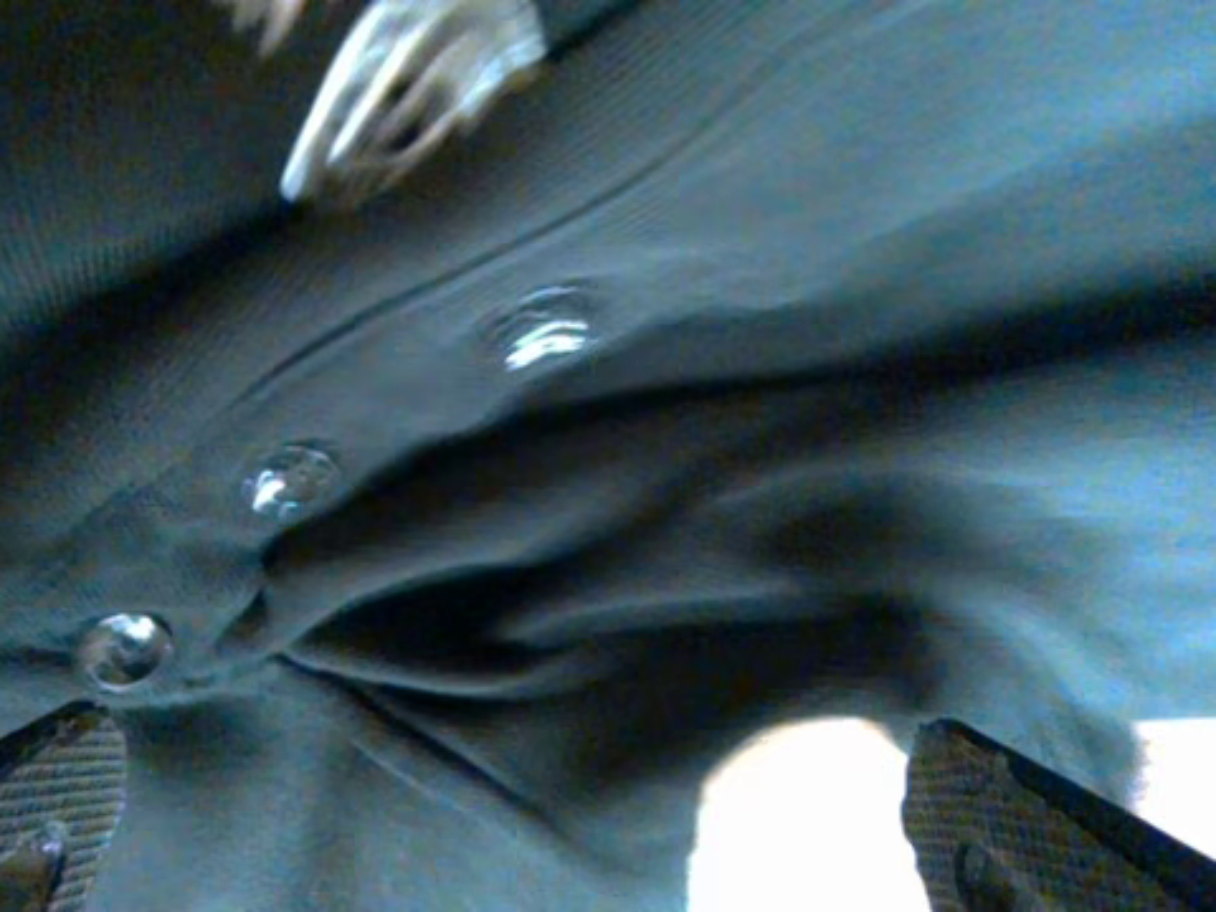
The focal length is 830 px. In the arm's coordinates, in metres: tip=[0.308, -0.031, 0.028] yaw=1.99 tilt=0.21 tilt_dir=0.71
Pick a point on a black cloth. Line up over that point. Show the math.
Black cloth: pixel (908, 485)
Where the gripper would land: (498, 529)
Offset right in the image ≈ 0.062 m
Offset up in the image ≈ 0.005 m
Image right, in the arm's axes = (cos(yaw), sin(yaw)) = (cos(1.99), sin(1.99)) = (-0.407, 0.913)
Image up, in the arm's axes = (-sin(yaw), cos(yaw)) = (-0.913, -0.407)
Move = offset right * image right + offset up * image up = 0.062 * (-0.407, 0.913) + 0.005 * (-0.913, -0.407) = (-0.030, 0.055) m
Goal = tip + move = (0.308, -0.031) + (-0.030, 0.055) = (0.278, 0.024) m
Length of the move = sqrt((-0.030)^2 + 0.055^2) = 0.063 m
Lined up before moving (within 0.02 m)? 0.063 >= 0.02, so no
